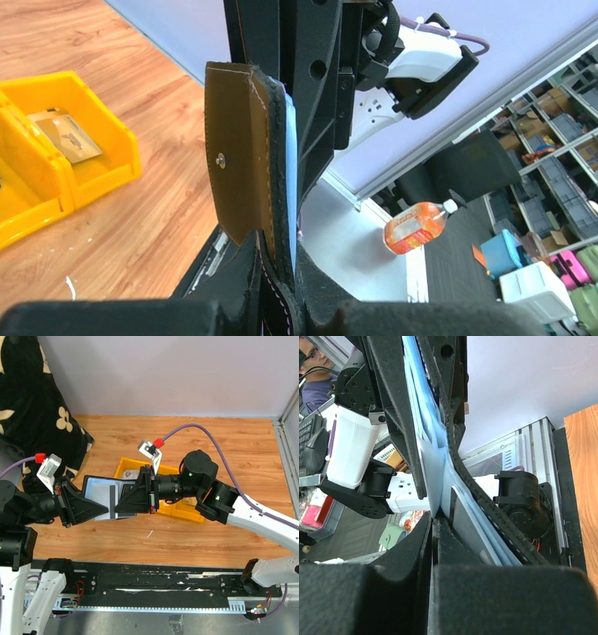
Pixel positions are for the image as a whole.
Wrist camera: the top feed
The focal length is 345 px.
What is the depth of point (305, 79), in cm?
16.6
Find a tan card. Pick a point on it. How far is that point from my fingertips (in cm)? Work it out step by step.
Where the fingertips would meet: pixel (278, 237), depth ~ 14.9 cm
Tan card: pixel (68, 135), depth ~ 52.2 cm
Ahead = object depth - fingertip depth = 52.2 - 14.9 = 37.3 cm
Right of the fingertips ~ -32.4 cm
Down from the fingertips ~ -10.9 cm
Distance = sqrt(ahead**2 + right**2 + down**2) = sqrt(37.3**2 + (-32.4)**2 + (-10.9)**2) = 50.6 cm
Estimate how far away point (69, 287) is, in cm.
42.6
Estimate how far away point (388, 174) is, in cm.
92.4
